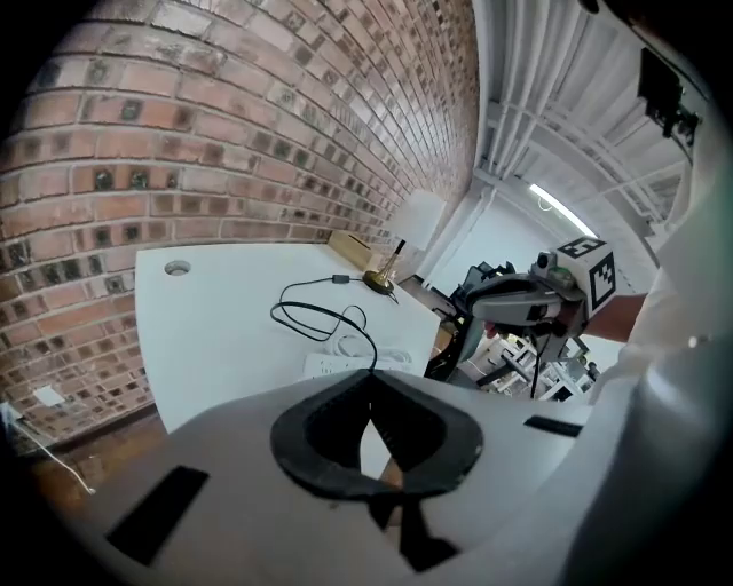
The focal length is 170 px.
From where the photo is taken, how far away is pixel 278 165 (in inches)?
15.08

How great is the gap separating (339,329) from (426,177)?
1336 millimetres

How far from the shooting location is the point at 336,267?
2.050ft

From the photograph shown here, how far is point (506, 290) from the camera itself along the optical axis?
0.19 m

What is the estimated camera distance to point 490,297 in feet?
0.57

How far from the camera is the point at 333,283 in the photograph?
0.52 meters

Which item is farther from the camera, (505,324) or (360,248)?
(360,248)

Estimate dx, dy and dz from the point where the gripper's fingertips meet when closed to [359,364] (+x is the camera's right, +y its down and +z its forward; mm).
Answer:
(-23, 80, 173)

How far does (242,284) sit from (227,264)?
0.08 m

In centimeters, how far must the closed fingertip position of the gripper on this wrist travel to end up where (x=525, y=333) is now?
20.2

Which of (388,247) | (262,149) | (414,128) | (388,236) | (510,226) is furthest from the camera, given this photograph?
(510,226)

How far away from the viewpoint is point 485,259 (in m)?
3.04

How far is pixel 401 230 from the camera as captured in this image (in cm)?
52.4

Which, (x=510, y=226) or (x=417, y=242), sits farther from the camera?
(x=510, y=226)

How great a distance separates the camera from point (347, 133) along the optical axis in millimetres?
465

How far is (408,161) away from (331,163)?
56.9 centimetres

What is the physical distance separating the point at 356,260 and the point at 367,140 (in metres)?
0.48

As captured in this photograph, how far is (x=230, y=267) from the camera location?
1.137ft

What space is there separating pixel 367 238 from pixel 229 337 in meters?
0.96

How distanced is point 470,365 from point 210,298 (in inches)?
109.86

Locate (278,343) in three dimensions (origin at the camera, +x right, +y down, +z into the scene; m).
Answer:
(-0.151, 0.097, 0.269)

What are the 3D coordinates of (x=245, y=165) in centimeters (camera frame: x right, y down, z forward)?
(-29.6, -29.6, 31.6)

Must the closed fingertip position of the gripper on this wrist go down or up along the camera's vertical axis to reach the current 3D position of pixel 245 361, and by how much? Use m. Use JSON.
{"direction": "down", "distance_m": 0.056}

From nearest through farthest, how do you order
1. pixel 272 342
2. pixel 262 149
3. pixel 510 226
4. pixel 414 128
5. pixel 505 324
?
1. pixel 505 324
2. pixel 272 342
3. pixel 262 149
4. pixel 414 128
5. pixel 510 226

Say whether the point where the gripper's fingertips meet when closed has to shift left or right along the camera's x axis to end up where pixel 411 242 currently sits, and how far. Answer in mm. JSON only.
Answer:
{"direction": "right", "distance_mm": 132}

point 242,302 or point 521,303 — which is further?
point 242,302

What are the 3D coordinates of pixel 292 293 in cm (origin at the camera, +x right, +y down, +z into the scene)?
(-17.8, 1.5, 39.1)
